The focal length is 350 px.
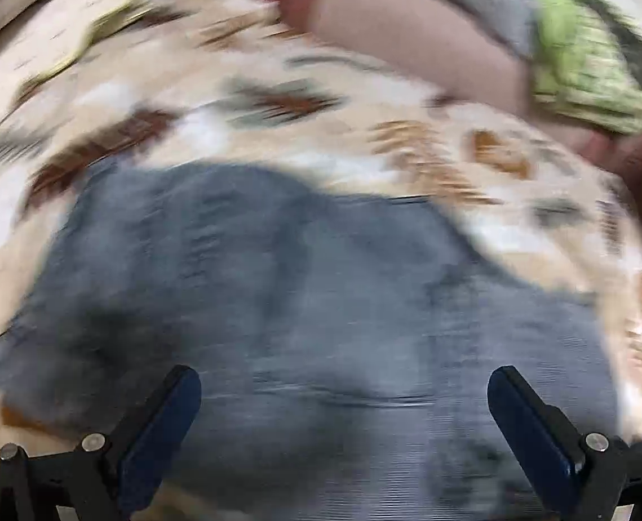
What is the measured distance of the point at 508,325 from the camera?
0.829 feet

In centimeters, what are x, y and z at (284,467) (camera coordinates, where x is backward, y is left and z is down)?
(-14.5, 1.9, 10.0)

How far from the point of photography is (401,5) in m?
0.499

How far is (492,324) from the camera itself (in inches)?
9.76

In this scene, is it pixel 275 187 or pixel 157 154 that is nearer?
pixel 275 187

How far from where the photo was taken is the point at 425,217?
27.5cm

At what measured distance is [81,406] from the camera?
0.383 feet

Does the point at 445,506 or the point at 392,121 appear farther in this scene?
the point at 392,121

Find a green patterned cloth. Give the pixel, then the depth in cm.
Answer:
(602, 58), 40.3 cm

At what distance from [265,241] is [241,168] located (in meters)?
0.056

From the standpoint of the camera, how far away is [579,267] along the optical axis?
1.115ft

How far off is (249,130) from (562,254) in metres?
0.380

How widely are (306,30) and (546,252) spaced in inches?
22.10

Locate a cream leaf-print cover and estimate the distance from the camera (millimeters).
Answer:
(208, 70), 362 millimeters

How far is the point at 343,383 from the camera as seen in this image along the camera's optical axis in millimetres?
179

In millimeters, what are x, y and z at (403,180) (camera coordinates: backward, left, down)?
(-331, -81, -80)

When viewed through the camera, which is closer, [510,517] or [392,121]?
[510,517]

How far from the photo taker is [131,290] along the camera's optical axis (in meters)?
0.159

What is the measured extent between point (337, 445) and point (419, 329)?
0.101m
